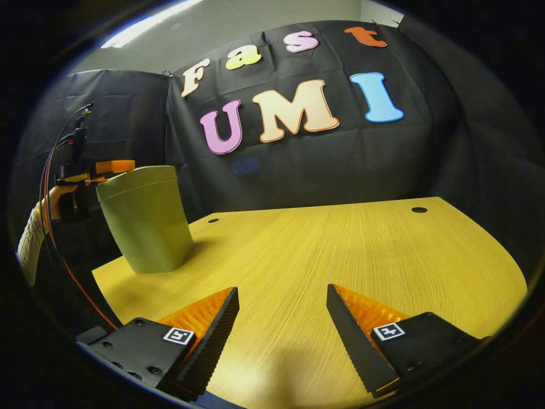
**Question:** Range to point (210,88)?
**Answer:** 82.0 cm

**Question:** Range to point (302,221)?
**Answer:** 58.1 cm

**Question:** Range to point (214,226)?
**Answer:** 74.5 cm

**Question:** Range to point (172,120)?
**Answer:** 100.0 cm

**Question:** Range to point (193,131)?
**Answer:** 93.4 cm

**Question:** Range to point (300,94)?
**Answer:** 64.4 cm

